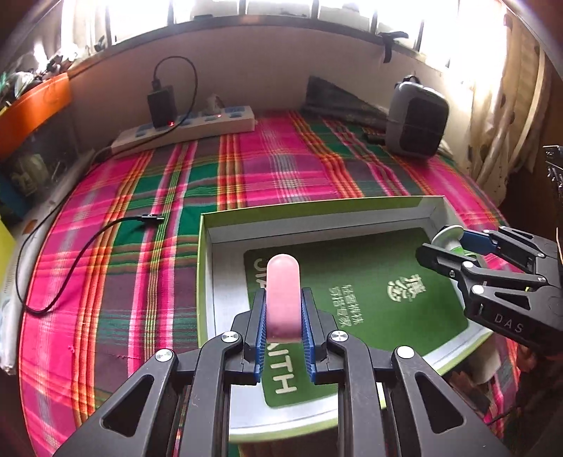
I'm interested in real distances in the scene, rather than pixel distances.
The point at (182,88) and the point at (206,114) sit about 10.0 cm from each other.
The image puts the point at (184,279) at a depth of 15.5 cm.
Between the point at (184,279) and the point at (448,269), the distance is 19.4 cm.
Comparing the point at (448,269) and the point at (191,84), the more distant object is the point at (191,84).
